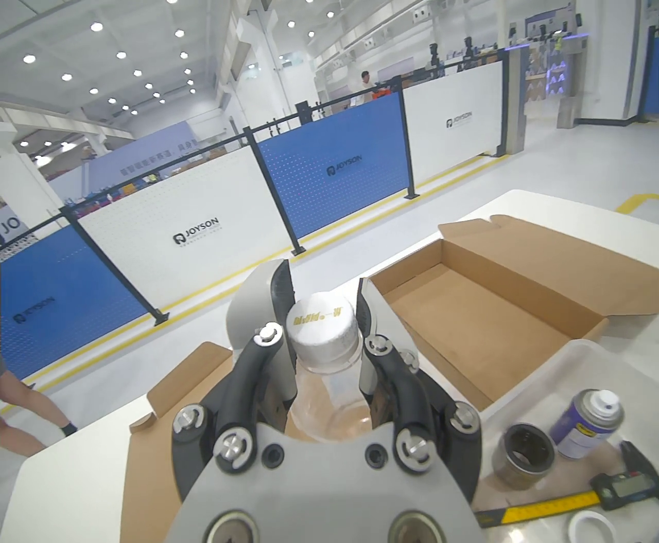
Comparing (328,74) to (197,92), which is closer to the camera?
(328,74)

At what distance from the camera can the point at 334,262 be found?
2.21m

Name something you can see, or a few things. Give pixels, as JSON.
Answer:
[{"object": "clear bottle", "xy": [324, 329]}]

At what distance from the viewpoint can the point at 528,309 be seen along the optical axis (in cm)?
42.0

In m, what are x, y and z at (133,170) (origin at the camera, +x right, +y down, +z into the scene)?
(-1.959, -1.146, 2.411)

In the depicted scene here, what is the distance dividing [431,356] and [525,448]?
0.18 metres

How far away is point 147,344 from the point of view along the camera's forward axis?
2112mm

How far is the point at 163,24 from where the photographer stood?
2852 mm

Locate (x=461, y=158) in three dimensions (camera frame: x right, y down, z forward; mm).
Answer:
(1648, -1502, 2913)

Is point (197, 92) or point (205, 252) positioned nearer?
point (205, 252)

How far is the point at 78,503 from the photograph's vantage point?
0.37 m

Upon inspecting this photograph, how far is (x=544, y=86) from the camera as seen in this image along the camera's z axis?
2.97 metres

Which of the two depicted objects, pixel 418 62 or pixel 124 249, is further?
pixel 418 62

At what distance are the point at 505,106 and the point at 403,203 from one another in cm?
179.5

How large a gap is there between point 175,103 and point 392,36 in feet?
10.85

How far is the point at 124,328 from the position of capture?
232.8 cm

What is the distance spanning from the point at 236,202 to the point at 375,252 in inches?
51.20

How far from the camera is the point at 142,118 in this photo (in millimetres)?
3236
